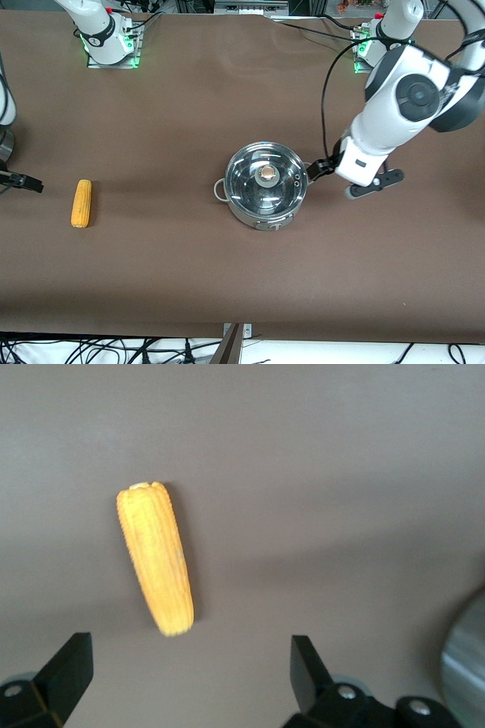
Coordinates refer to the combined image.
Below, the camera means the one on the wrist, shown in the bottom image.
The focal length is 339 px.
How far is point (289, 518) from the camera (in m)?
0.356
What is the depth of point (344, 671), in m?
0.387
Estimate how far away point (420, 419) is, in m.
0.338
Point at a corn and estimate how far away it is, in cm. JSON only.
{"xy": [155, 558], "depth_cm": 31.9}
